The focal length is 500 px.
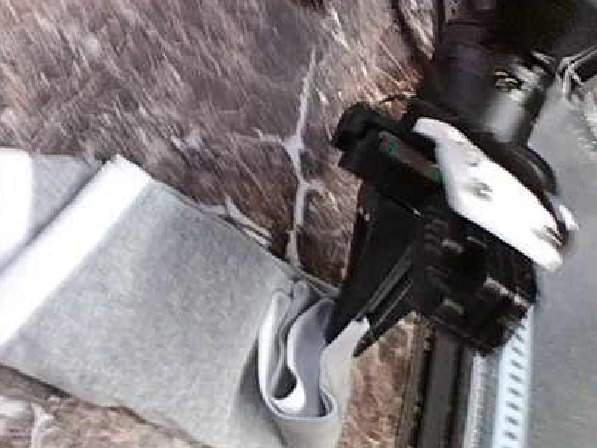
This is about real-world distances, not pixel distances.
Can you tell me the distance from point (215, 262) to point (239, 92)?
12.2cm

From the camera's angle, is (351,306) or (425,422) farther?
(425,422)

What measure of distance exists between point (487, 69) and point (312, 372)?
5.84 inches

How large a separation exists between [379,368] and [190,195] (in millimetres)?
140

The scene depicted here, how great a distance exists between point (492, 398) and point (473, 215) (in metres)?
0.237

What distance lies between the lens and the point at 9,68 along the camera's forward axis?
216 mm

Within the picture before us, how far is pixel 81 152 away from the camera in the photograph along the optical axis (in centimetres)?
22.2

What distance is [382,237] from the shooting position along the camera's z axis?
0.200 meters

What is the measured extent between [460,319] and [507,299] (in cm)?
1.4

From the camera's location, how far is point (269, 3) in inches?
13.95

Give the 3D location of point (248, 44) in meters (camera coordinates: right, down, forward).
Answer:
(-0.031, -0.119, 0.320)

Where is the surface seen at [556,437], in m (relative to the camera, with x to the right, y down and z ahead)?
(0.215, 0.165, 0.347)

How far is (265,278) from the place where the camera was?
23.7cm

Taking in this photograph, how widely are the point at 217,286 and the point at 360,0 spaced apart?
332mm

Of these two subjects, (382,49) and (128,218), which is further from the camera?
(382,49)

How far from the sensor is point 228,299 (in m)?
0.220

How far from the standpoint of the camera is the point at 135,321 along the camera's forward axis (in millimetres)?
189

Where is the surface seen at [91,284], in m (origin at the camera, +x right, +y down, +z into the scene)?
(-0.081, 0.023, 0.184)

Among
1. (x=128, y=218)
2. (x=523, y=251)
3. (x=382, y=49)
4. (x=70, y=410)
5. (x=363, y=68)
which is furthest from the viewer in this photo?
(x=382, y=49)

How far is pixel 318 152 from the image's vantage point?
312 millimetres

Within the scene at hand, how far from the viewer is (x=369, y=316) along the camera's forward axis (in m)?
0.226

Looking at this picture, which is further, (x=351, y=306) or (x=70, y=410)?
(x=351, y=306)

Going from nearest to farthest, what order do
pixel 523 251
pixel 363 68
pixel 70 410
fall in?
pixel 523 251 → pixel 70 410 → pixel 363 68
